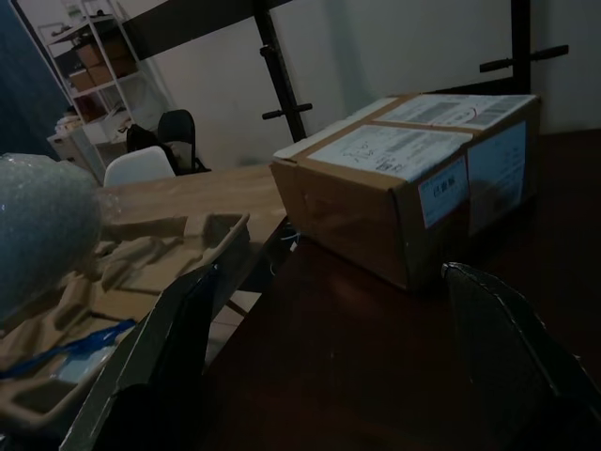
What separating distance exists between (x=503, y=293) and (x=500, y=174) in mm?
316

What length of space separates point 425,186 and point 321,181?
0.345ft

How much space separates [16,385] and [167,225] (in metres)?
0.265

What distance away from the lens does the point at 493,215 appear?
0.370 meters

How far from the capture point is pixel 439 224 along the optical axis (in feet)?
1.075

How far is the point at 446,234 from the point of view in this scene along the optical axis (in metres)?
0.337

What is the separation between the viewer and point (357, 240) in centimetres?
36.9

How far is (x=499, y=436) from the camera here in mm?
75

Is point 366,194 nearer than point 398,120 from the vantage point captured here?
Yes

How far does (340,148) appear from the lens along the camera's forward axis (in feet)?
1.320

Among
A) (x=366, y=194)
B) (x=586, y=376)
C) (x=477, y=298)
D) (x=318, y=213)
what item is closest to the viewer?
(x=586, y=376)

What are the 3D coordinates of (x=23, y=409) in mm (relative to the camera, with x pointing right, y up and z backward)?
(-202, -137, -275)

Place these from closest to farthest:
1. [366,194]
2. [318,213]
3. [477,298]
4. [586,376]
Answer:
[586,376], [477,298], [366,194], [318,213]

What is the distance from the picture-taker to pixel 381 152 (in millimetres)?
358

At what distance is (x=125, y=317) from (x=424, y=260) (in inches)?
12.89

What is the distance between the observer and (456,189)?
0.330 meters

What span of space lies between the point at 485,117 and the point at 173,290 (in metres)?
0.347

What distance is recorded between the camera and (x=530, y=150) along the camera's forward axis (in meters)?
0.376

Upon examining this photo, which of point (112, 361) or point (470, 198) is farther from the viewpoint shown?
point (470, 198)

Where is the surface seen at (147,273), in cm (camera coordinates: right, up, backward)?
(-19.7, -6.7, -48.4)

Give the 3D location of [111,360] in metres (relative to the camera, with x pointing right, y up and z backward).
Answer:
(-0.036, -0.026, -0.071)

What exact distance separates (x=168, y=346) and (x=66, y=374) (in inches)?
14.21

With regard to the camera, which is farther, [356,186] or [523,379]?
[356,186]
